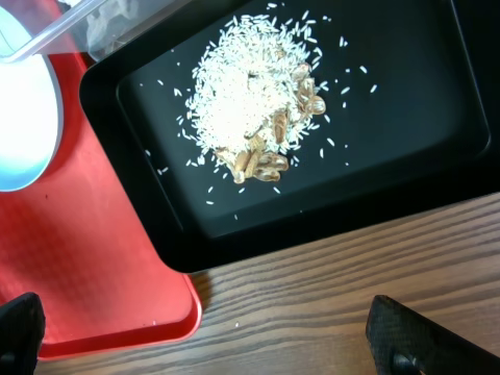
[request] What distance is the red serving tray seen at [49, 240] from the robot's fingertips (millimetres)? A rough figure will do.
[reply] 342 mm
